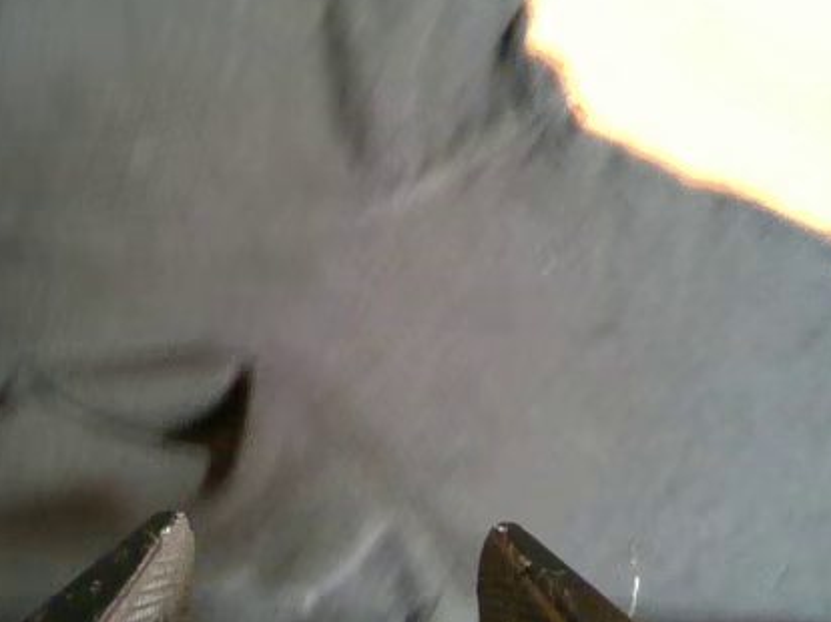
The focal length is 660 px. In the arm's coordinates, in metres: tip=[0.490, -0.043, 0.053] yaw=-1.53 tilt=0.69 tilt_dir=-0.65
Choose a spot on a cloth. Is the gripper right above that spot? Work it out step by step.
Cloth: at (171, 211)
Going straight down, the gripper lands at: (213, 475)
Error right in the picture: about -0.011 m
Error up in the picture: about 0.059 m
Picture right, in the arm's axes = (cos(yaw), sin(yaw)) = (cos(-1.53), sin(-1.53)) = (0.041, -0.999)
Picture up, in the arm's axes = (-sin(yaw), cos(yaw)) = (0.999, 0.041)
Move = error right * picture right + error up * picture up = -0.011 * (0.041, -0.999) + 0.059 * (0.999, 0.041) = (0.058, 0.013) m
Target = tip + move = (0.490, -0.043) + (0.058, 0.013) = (0.548, -0.030) m
Length of the move = sqrt(0.058^2 + 0.013^2) = 0.059 m
Lined up (within 0.02 m)? 0.059 >= 0.02, so no
